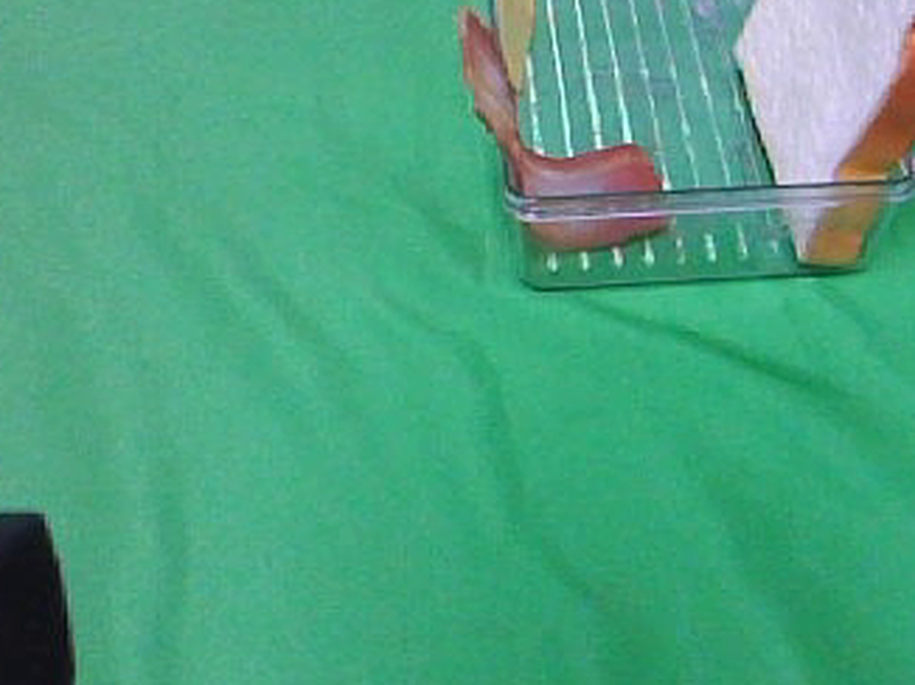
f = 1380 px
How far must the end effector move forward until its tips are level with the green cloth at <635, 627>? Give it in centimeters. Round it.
22 cm.
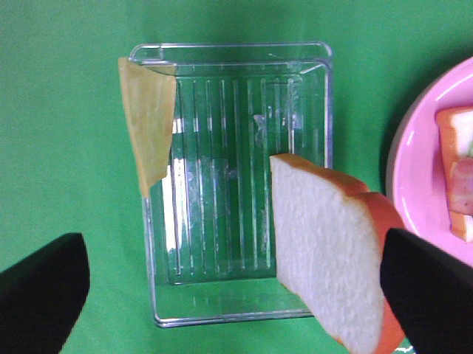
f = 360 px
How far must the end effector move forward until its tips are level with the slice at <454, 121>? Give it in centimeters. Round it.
18 cm.
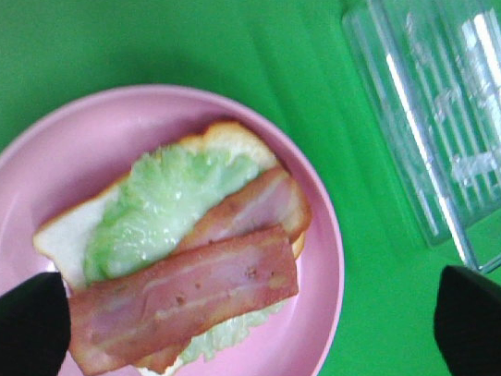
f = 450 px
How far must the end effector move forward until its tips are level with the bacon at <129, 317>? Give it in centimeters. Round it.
10 cm.
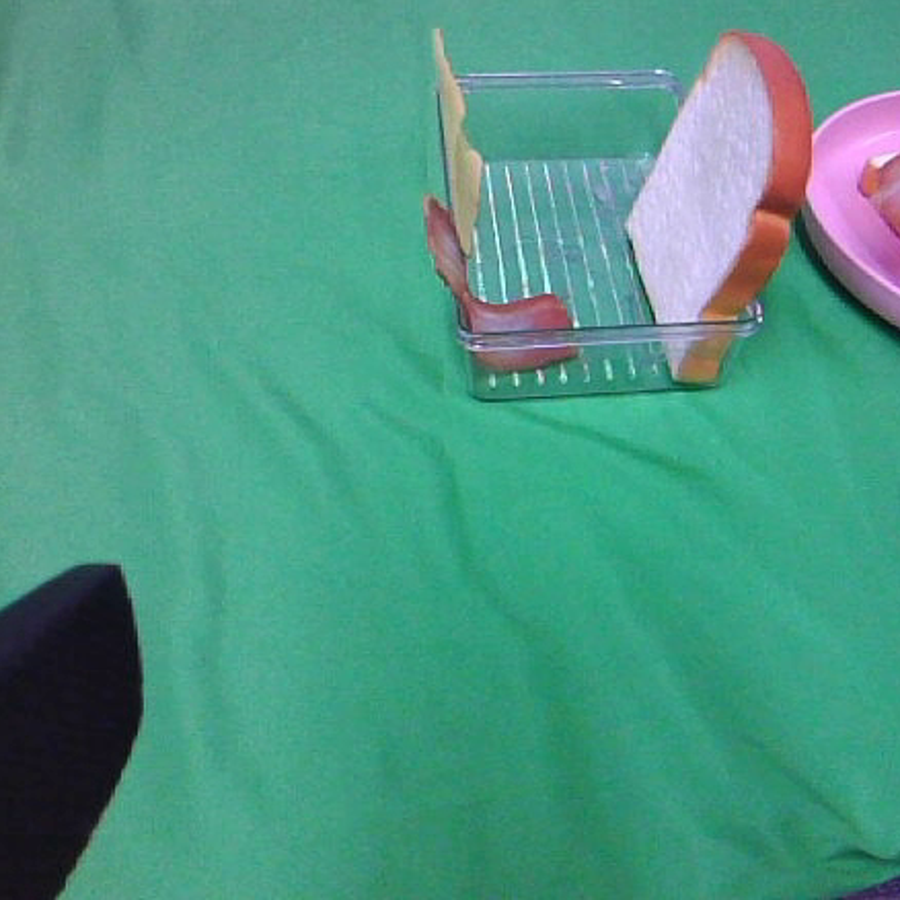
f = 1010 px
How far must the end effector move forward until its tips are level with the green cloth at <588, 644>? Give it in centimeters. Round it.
22 cm.
